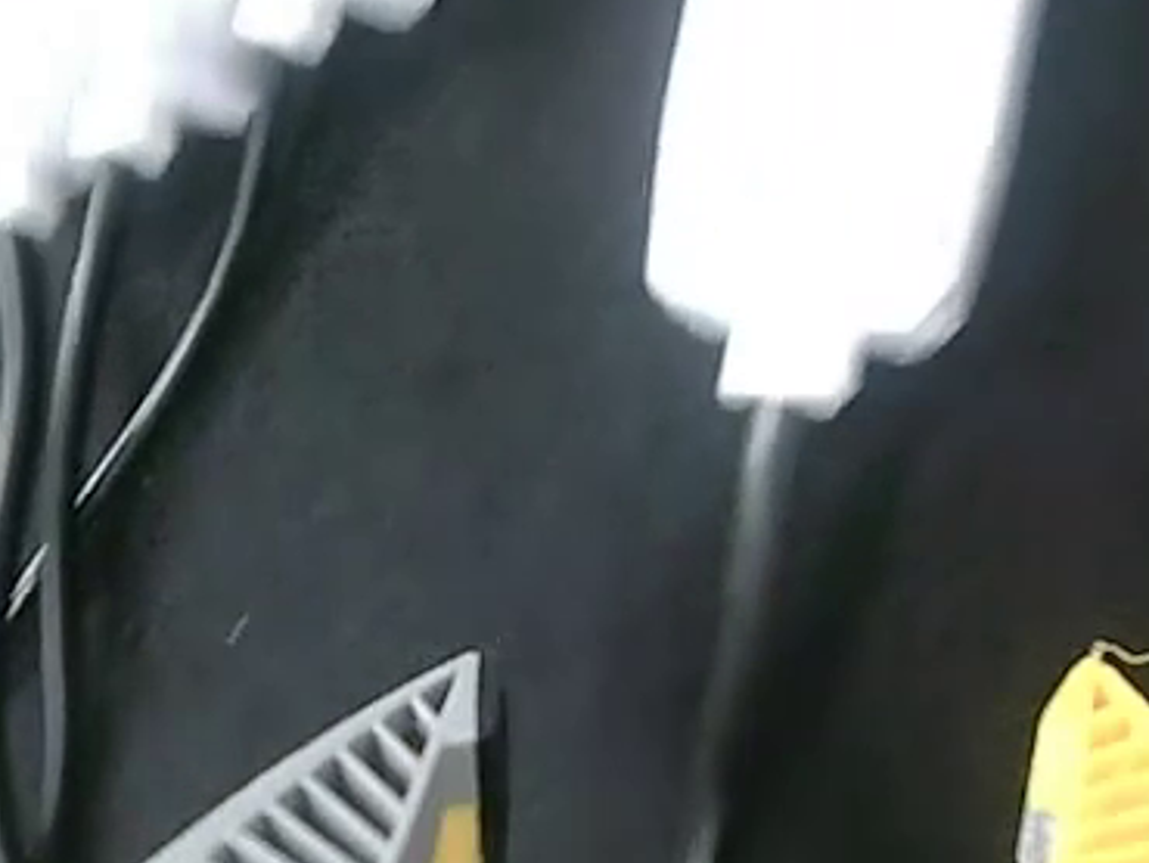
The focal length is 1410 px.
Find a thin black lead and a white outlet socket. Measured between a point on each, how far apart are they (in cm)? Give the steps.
Thin black lead: pixel (697, 836), depth ≈ 14.5 cm
White outlet socket: pixel (861, 45), depth ≈ 13.2 cm
Difference in the image plane ≈ 7.8 cm
Depth difference = 14.5 - 13.2 = 1.3 cm
Distance = √(difference in the image plane² + depth difference²) = √(7.8² + 1.3²) = 7.9 cm
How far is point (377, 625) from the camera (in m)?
0.161
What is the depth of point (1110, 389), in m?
0.138
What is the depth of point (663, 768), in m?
0.148
